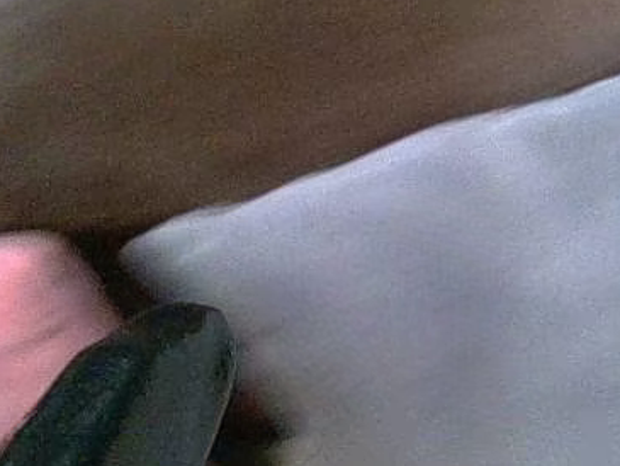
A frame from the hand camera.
From the camera, how far is pixel (214, 160)? Round it.
41 centimetres
From the camera, how far is pixel (524, 339)? Round it.
31 centimetres
From the camera, how far is pixel (532, 218)? Round it.
31 centimetres
From the camera, how far is pixel (45, 245)? Round it.
42 centimetres
From the camera, how far is pixel (376, 271)? Round it.
31 centimetres
